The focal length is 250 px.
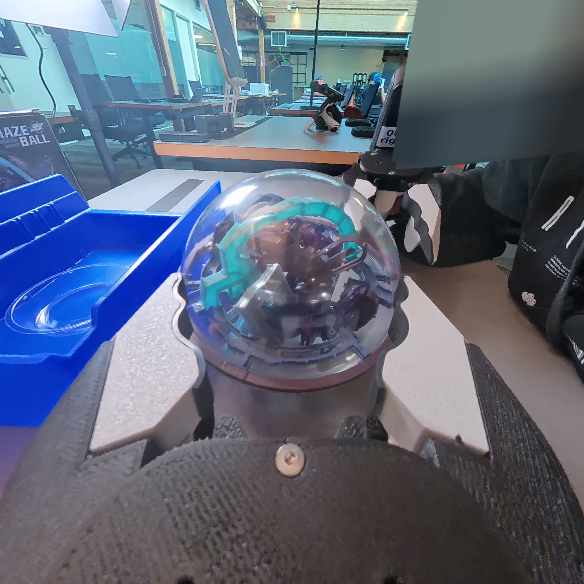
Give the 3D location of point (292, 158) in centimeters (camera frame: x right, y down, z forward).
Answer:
(0.0, -38.1, 70.0)

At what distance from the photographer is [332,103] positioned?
991 mm

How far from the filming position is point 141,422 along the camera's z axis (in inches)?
2.37

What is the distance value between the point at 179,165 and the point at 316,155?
346.5 centimetres

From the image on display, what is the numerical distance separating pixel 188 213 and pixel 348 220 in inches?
6.76

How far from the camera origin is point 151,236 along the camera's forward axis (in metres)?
0.37

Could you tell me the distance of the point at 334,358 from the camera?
0.399ft

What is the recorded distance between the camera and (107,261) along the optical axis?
343 millimetres

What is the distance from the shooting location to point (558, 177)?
0.26 metres

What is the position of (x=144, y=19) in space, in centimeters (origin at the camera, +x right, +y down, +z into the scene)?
(-267.3, -495.1, 445.4)

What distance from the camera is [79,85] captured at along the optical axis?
21.17 inches

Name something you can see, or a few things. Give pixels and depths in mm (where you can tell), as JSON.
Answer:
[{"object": "blue bin", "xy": [63, 363], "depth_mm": 116}, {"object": "clear round stand", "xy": [53, 309]}, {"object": "maze ball", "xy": [291, 278], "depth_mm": 118}, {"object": "maze box", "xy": [25, 148], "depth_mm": 305}]

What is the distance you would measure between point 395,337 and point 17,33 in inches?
265.25

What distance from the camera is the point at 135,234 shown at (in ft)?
1.21

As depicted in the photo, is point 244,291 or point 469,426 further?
point 244,291

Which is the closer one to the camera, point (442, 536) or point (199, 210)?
point (442, 536)

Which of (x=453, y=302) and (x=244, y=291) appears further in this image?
(x=453, y=302)

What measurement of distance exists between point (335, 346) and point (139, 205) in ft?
1.82
